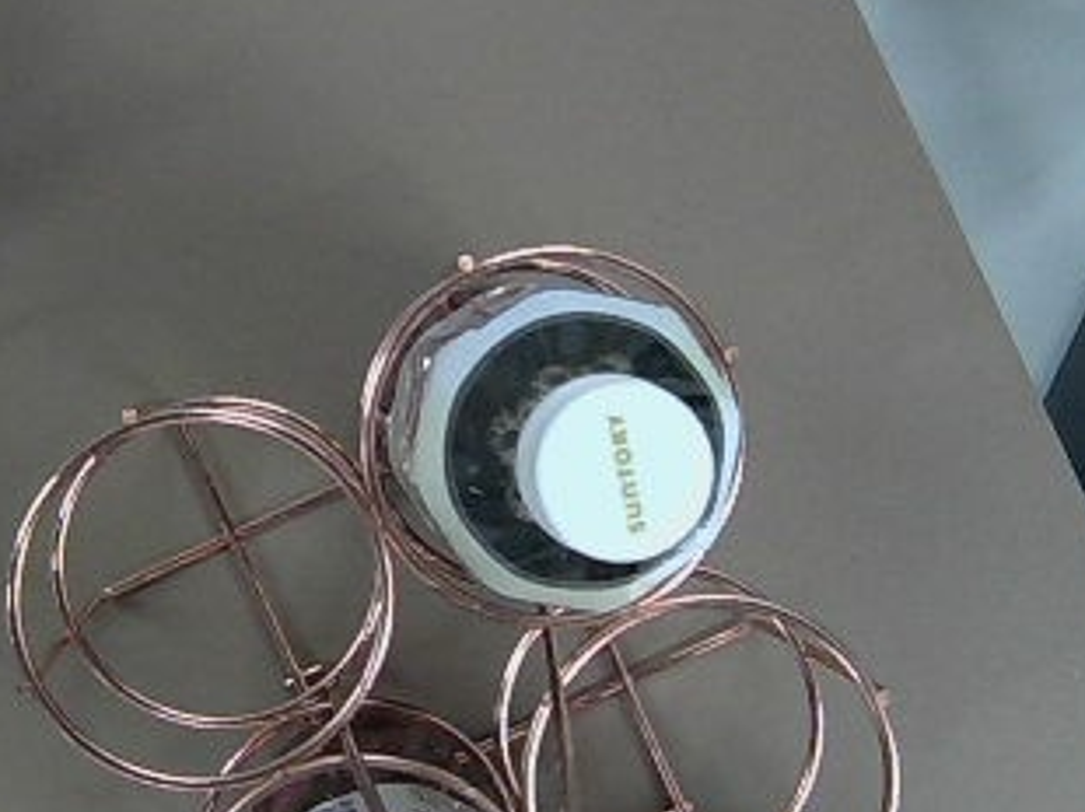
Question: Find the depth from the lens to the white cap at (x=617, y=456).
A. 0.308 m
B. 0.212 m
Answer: A

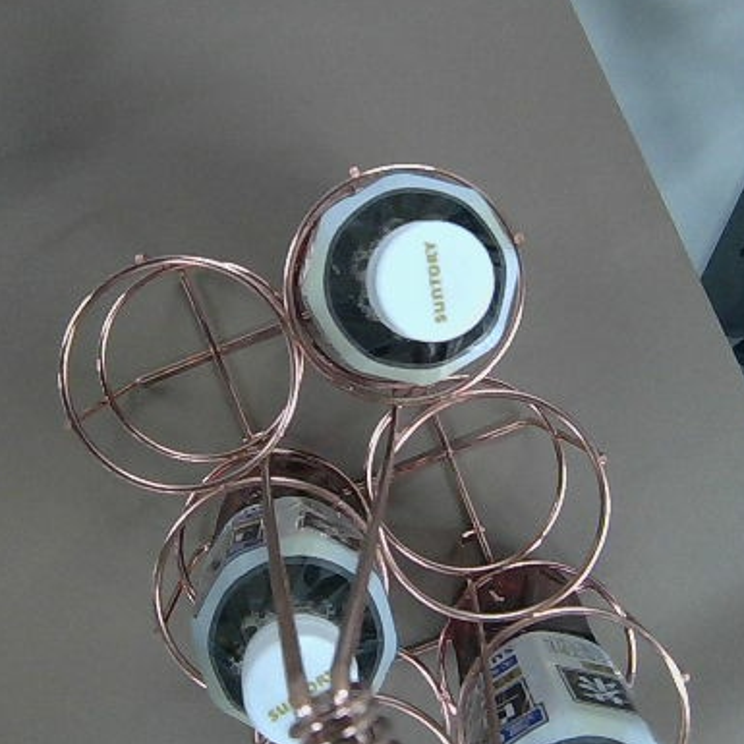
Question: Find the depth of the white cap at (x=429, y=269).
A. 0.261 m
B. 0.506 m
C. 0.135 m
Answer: A

